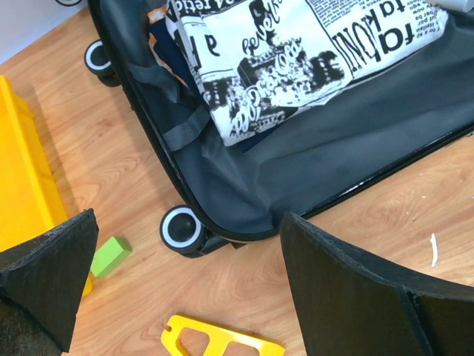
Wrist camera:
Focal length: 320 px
What is the projected distance from the fingertips to the luggage at 346,144 along the approach direction (cm)? Leave out the unit.
15
Looking down the gripper's axis, how far ahead of the tips is the small green block at 112,252 (cm)? Leave out the unit.
10
Tell me whether the small green block at 112,252 sits left of the fingers. Reply YES or NO.
YES.
what's the side-to-side gap from the fingers to the luggage at 346,144
Use cm.
right: 16
